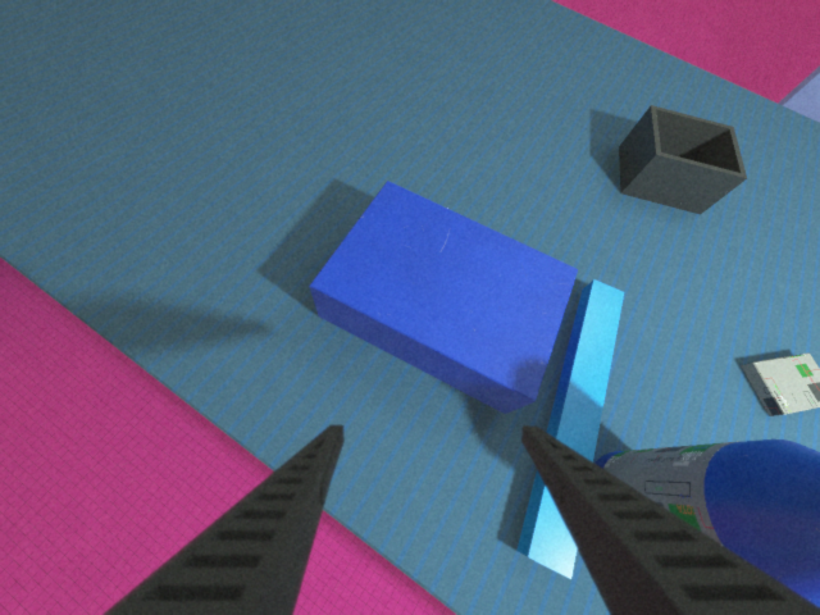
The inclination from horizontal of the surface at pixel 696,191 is 90°.
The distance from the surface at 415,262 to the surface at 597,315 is 0.165 metres.
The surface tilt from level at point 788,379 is 0°.
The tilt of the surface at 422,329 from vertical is 90°.
